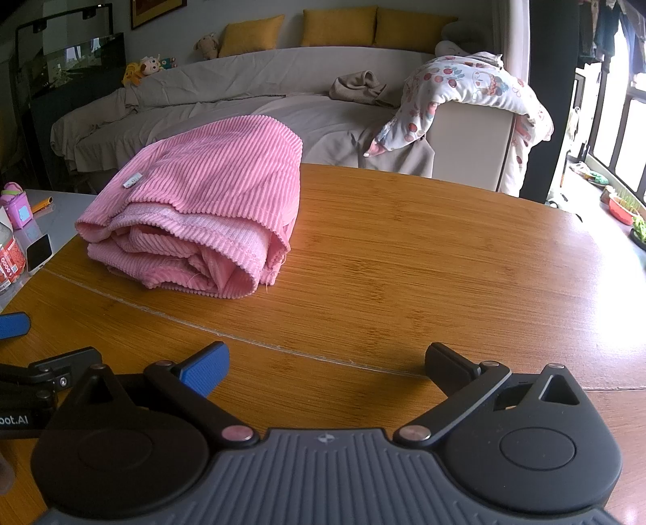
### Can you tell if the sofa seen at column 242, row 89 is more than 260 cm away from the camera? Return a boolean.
False

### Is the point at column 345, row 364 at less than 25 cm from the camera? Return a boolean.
True

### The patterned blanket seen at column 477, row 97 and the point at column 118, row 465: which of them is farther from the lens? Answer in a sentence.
As for the patterned blanket seen at column 477, row 97 and the point at column 118, row 465, the farther away is the patterned blanket seen at column 477, row 97.

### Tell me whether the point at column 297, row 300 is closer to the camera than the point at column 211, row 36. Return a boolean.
True

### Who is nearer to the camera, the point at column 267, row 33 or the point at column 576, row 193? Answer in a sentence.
Between the point at column 267, row 33 and the point at column 576, row 193, the one closer to the camera is the point at column 267, row 33.

